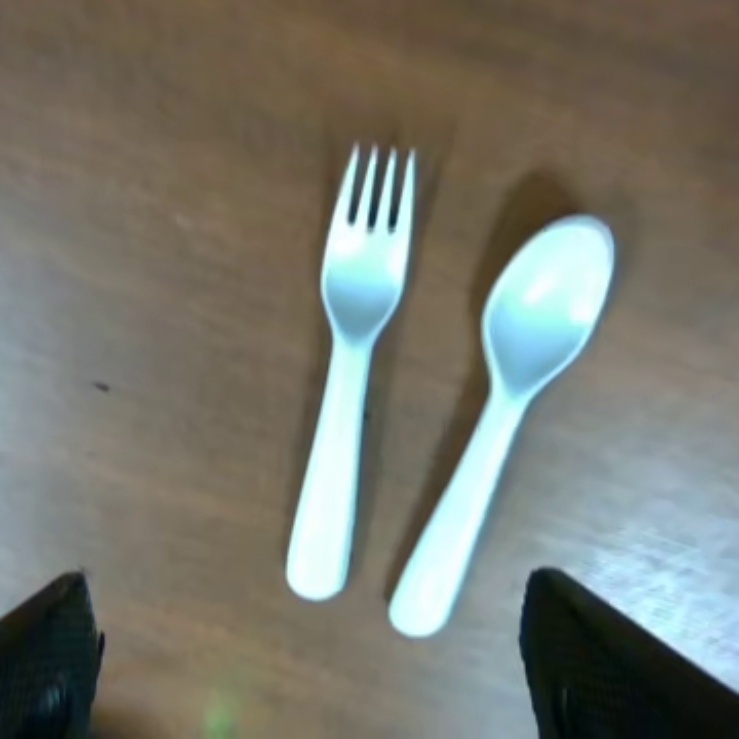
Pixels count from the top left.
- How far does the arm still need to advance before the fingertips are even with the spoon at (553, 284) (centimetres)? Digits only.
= 12.1
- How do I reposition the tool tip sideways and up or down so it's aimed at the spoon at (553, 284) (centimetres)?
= right by 7.2, up by 0.7
